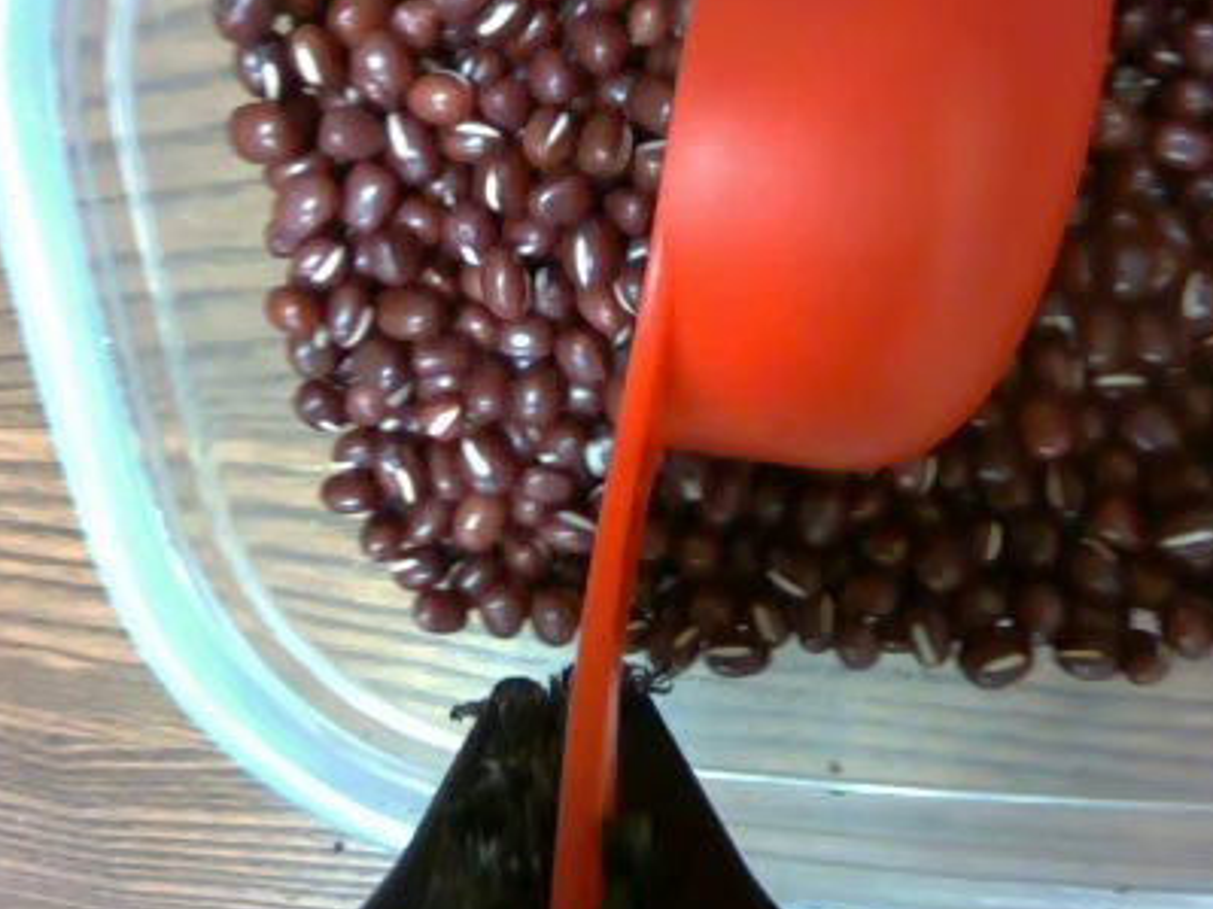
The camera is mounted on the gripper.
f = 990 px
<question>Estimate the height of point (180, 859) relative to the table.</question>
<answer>Approximately 0.0 centimeters</answer>
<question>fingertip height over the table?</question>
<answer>Approximately 7.1 centimeters</answer>
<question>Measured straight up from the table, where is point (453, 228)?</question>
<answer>Approximately 4.2 centimeters</answer>
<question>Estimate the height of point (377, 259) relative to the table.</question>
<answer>Approximately 4.4 centimeters</answer>
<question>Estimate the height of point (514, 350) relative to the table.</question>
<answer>Approximately 4.4 centimeters</answer>
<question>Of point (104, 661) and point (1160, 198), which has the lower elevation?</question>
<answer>Point (104, 661)</answer>
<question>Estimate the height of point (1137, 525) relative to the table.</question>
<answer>Approximately 4.3 centimeters</answer>
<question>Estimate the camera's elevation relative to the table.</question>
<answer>Approximately 14.8 centimeters</answer>
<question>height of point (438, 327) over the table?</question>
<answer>Approximately 4.4 centimeters</answer>
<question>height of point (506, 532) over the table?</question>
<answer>Approximately 4.7 centimeters</answer>
